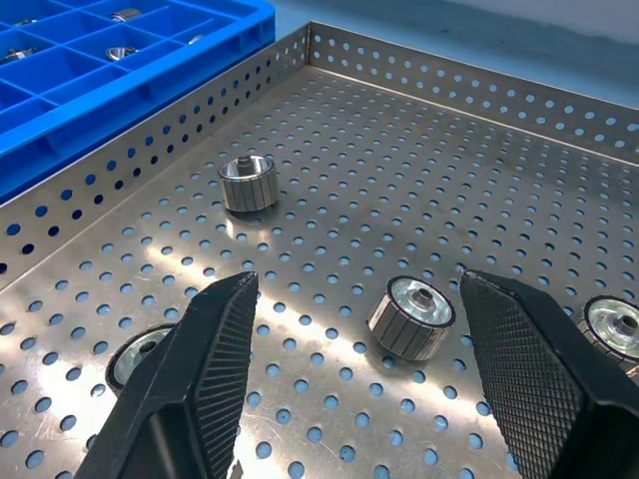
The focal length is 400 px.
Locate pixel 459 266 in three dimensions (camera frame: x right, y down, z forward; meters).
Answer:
(0.093, 0.017, 0.248)

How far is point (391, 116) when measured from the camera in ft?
1.192

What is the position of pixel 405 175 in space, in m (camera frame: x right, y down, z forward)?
(0.072, -0.050, 0.304)

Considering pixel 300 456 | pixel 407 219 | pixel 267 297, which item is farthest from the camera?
pixel 407 219

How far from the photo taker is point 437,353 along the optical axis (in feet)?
0.671

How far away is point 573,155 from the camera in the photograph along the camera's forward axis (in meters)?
0.342

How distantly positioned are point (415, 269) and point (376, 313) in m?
0.060

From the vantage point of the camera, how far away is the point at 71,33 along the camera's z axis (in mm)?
355

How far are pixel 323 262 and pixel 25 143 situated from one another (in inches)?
6.77

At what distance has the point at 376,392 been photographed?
189 millimetres

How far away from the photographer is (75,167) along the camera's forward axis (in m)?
0.223

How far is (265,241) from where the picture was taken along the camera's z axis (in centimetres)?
24.8

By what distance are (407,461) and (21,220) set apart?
0.224 metres

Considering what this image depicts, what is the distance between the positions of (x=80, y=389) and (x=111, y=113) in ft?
0.540

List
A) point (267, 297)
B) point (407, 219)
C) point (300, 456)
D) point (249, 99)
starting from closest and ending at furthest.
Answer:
point (300, 456)
point (267, 297)
point (407, 219)
point (249, 99)

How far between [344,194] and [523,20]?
0.468 meters

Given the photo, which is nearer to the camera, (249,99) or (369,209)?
(369,209)

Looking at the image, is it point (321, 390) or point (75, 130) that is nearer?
point (321, 390)

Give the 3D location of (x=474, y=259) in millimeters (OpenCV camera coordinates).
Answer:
(103, 13, 250)

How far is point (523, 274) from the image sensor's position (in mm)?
245

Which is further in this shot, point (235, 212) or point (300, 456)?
point (235, 212)

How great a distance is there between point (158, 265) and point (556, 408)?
0.692 ft

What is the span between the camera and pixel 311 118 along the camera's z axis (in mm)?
351
